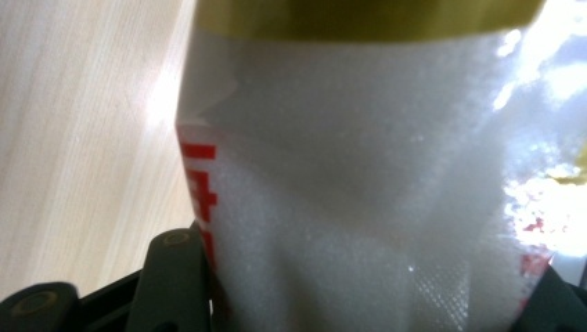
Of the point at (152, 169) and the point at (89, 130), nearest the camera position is the point at (89, 130).
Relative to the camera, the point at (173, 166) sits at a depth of 273 mm.
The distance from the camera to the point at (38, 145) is 146 mm.
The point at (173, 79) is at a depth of 234 mm.
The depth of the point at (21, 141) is 138 mm.
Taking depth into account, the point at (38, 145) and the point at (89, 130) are 29 mm apart.
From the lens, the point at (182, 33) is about 228 mm away.
